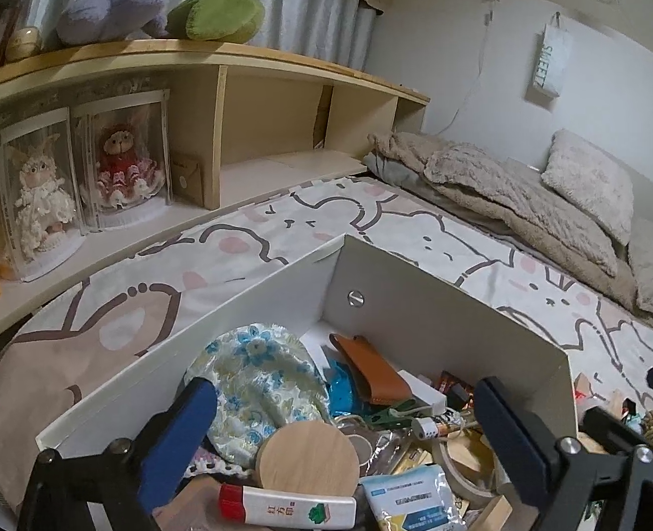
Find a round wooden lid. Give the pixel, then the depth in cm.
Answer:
[309, 458], 16.2 cm

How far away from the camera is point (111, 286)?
12.29 inches

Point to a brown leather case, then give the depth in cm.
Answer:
(376, 369), 27.6 cm

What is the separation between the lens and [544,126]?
898 mm

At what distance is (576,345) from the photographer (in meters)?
0.411

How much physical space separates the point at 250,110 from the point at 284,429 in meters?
0.817

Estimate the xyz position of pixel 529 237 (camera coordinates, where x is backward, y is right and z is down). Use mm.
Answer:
(-714, 557, -90)

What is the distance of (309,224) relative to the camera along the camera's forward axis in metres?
0.577

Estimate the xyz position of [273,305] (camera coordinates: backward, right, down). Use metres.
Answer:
(-0.244, -0.043, 0.032)

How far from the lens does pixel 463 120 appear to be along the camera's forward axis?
42.91 inches

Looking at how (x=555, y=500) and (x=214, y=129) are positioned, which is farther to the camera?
(x=214, y=129)

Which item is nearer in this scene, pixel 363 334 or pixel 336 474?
pixel 336 474

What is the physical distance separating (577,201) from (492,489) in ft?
3.105

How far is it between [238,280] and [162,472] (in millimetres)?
328

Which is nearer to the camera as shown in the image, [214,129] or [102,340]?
[102,340]

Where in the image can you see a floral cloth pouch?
[255,389]

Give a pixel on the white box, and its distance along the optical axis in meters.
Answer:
(445, 308), 0.281 meters

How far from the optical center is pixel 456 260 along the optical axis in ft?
1.944

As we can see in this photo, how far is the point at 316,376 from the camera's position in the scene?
0.206 metres

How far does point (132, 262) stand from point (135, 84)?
26.5 cm

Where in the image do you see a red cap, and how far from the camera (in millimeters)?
(232, 503), 125 millimeters

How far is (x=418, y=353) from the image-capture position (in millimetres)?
312
